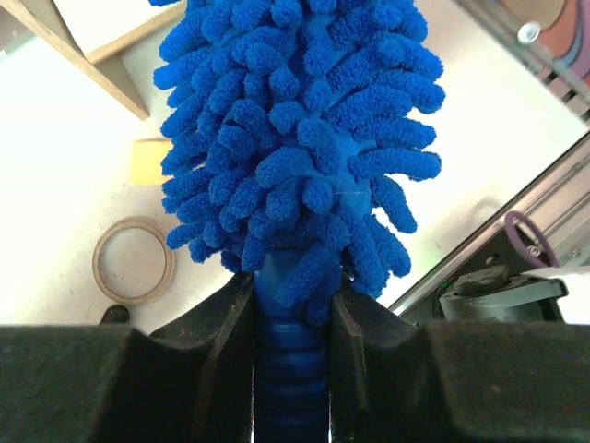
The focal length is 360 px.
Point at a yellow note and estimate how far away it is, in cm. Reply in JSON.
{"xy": [150, 152], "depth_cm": 41.9}
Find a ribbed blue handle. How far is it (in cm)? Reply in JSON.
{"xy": [291, 399], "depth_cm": 10.3}
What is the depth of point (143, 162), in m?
0.420
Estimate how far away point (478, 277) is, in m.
0.269
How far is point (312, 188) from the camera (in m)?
0.099
